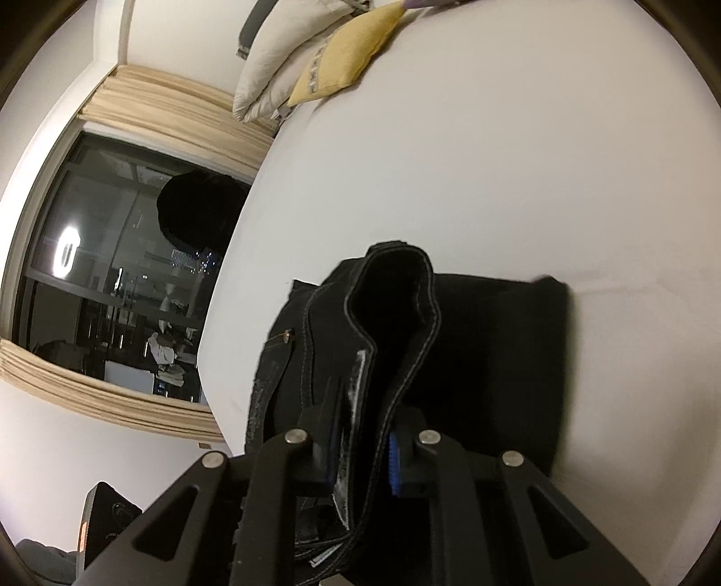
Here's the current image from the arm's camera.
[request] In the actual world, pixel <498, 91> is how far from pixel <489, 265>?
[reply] I'd say 21.3 cm.
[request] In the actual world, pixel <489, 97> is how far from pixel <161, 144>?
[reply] I'd say 245.9 cm.
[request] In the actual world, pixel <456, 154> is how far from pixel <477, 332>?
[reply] I'd say 17.8 cm.
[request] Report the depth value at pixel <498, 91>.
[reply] It's 19.7 cm away.
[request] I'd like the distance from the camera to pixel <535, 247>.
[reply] 14.5 cm or so.
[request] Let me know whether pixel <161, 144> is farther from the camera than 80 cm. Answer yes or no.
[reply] yes
